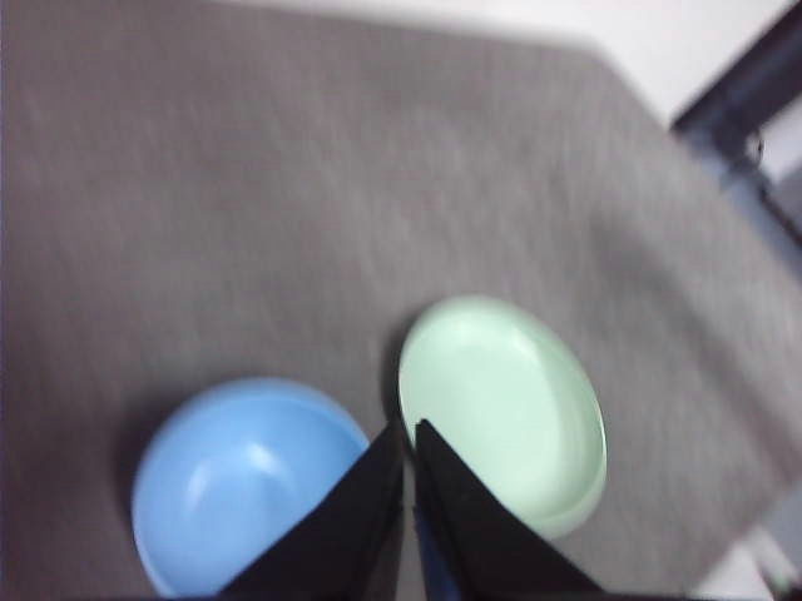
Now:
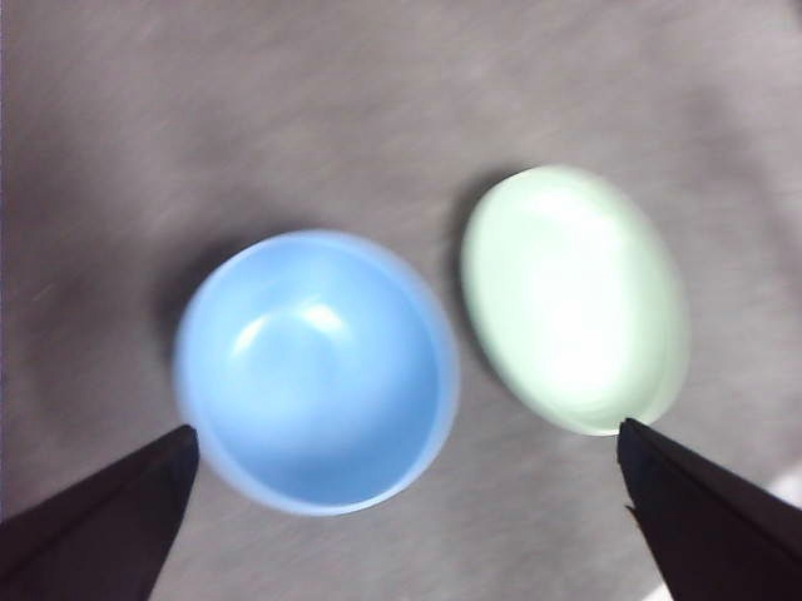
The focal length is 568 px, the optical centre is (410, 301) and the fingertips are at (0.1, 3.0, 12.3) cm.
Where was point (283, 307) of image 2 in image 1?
[228, 457]
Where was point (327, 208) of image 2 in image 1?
[269, 359]
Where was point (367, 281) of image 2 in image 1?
[303, 422]
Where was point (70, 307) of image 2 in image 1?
[41, 474]
